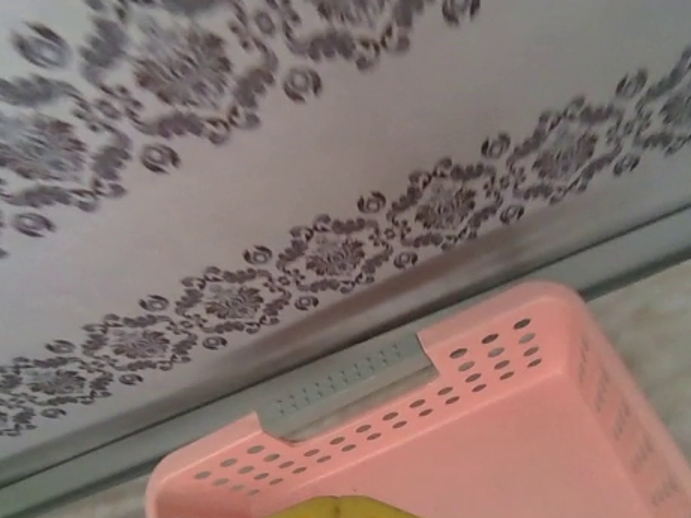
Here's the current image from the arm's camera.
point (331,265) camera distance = 305 millimetres
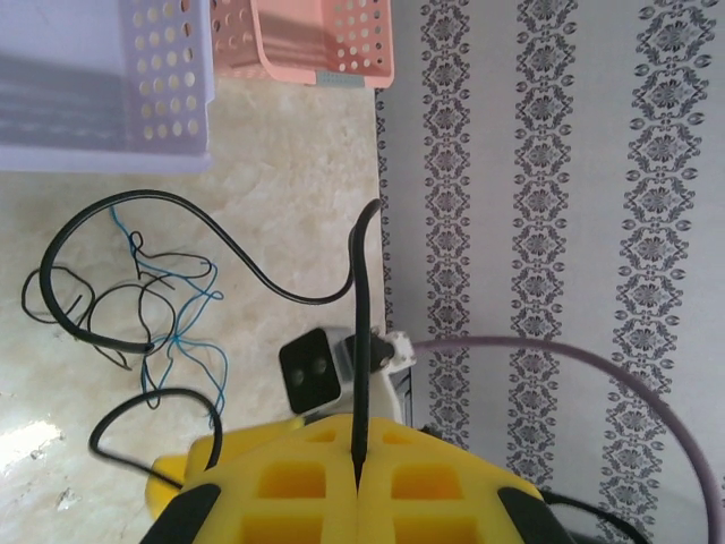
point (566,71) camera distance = 549 millimetres
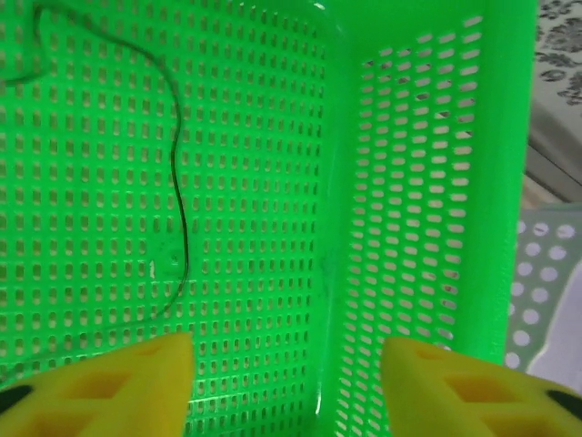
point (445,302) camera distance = 170 millimetres
